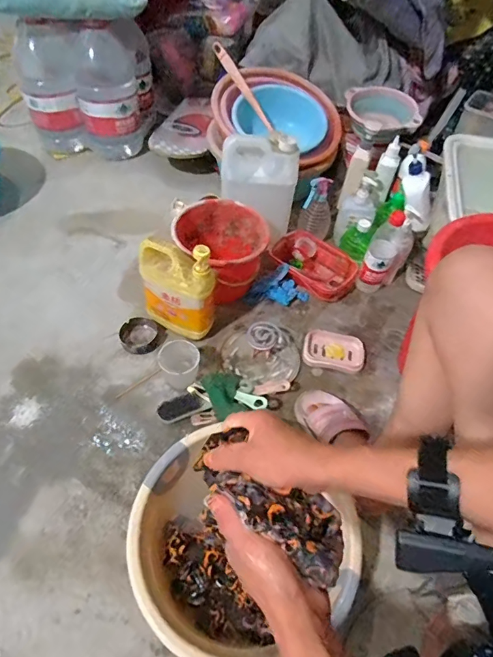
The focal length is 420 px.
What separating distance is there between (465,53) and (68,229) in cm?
122.5

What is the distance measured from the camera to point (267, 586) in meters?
0.32

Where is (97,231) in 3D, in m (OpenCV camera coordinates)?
(-0.394, -0.258, 1.107)

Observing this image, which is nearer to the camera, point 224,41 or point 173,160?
point 173,160

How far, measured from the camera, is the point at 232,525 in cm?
34.7

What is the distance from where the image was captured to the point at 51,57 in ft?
3.86

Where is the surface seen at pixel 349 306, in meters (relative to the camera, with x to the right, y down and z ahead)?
(0.249, -0.055, 1.015)

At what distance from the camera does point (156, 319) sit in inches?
35.80

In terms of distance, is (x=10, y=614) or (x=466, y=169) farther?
(x=466, y=169)

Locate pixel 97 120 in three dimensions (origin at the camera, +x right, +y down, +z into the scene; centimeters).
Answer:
(-42.3, -59.0, 118.9)

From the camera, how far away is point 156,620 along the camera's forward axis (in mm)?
512

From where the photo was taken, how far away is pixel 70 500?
0.70 metres

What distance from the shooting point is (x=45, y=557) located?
656 millimetres

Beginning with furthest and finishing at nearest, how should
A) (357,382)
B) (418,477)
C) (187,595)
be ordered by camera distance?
(357,382) > (187,595) > (418,477)

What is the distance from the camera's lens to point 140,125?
4.270 feet

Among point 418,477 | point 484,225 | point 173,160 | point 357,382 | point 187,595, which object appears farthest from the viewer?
point 173,160

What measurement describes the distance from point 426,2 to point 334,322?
2.867 ft

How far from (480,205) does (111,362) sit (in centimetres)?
107.3

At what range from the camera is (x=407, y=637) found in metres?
0.63

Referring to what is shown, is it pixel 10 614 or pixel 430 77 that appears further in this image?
pixel 430 77

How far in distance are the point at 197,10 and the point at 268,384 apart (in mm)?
1274

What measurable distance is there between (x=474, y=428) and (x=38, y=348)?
32.96 inches

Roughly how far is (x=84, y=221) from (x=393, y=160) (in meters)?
0.83
